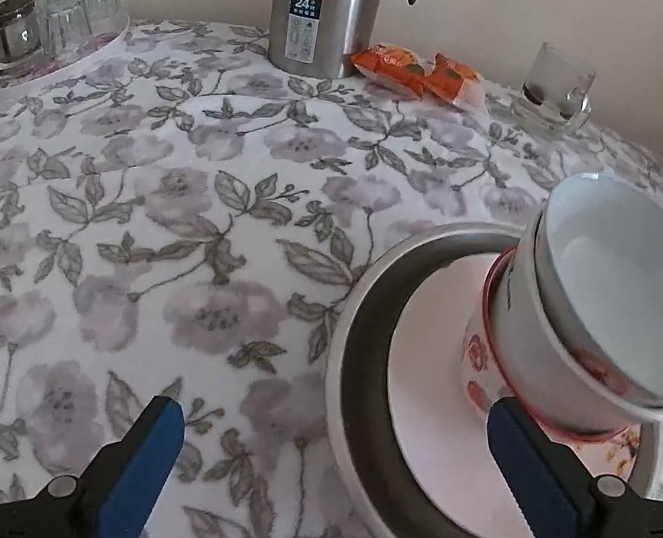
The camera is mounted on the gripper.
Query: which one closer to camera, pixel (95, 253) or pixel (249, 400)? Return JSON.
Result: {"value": "pixel (249, 400)"}
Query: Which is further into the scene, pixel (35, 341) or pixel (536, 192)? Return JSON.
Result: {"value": "pixel (536, 192)"}
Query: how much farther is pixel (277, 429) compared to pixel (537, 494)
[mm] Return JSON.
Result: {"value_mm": 153}
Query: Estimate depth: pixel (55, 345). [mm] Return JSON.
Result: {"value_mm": 229}
